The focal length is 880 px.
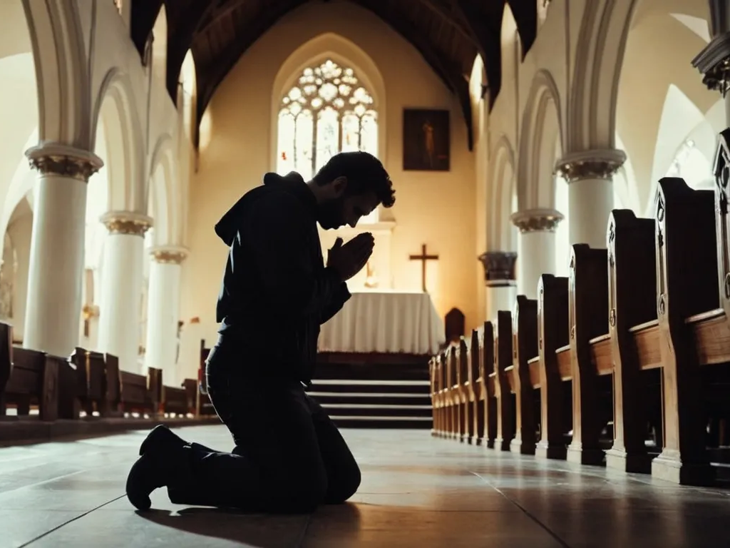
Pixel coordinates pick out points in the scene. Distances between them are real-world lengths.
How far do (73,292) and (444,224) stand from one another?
38.3 feet

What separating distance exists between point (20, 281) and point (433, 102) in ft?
39.6

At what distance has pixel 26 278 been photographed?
938 inches

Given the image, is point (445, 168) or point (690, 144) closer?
point (690, 144)

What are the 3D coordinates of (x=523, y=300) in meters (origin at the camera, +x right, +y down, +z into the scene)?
(1.17, 0.19, 6.53)

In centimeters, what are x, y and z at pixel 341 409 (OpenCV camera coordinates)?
(-39, 220, 1423)

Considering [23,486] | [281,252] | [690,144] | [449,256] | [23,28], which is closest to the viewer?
[281,252]

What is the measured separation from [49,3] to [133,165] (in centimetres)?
471

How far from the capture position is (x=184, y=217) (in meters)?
20.7

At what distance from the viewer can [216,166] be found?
21.8 m

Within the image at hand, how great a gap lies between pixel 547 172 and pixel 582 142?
12.2 feet

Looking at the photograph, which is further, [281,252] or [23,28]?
[23,28]

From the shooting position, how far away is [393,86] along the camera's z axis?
22.1 m

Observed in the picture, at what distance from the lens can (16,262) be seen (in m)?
23.7

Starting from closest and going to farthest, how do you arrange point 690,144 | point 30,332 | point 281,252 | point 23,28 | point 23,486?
1. point 281,252
2. point 23,486
3. point 30,332
4. point 23,28
5. point 690,144

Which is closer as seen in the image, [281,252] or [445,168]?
[281,252]

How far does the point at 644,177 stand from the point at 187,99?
1042 cm

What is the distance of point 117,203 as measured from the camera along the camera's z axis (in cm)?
1566

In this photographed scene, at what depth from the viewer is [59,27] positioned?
37.2 ft

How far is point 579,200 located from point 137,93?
7855 millimetres

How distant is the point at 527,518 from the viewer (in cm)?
245

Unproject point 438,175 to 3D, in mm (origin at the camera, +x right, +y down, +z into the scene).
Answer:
(1833, -2436, 21878)

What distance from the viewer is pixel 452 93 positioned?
2213 centimetres
